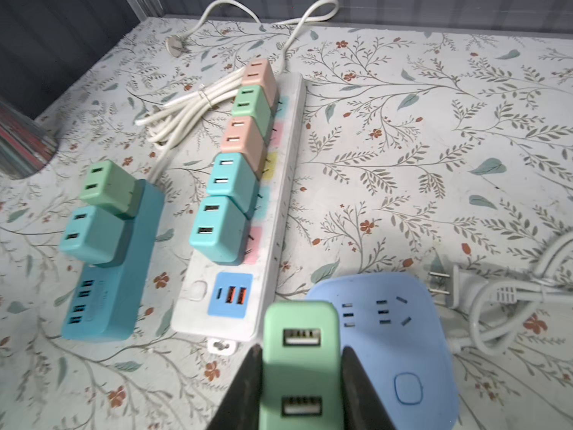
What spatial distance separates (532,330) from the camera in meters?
0.176

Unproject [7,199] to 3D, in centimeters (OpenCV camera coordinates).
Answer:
(-41.8, -2.2, 41.3)

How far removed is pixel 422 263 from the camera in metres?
0.217

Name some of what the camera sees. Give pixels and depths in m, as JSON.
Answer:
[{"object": "green plug", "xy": [300, 387], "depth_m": 0.080}]

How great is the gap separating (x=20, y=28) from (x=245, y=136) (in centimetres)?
56.4

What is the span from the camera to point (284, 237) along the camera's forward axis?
0.263m

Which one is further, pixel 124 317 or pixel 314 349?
pixel 124 317

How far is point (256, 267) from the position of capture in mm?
222

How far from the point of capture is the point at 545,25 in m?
0.320

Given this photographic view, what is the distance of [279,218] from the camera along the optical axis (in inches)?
9.64

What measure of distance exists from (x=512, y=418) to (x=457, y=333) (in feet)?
0.171

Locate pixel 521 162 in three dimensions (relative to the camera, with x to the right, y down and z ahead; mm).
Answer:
(227, -47, 233)

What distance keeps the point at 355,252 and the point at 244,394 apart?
0.184 m

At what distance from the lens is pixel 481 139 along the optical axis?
255 millimetres

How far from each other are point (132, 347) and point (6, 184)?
1.246 feet

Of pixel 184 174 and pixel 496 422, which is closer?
pixel 496 422

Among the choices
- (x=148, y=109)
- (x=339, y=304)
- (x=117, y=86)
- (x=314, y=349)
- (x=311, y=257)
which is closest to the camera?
(x=314, y=349)

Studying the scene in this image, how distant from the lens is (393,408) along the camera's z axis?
15.6cm
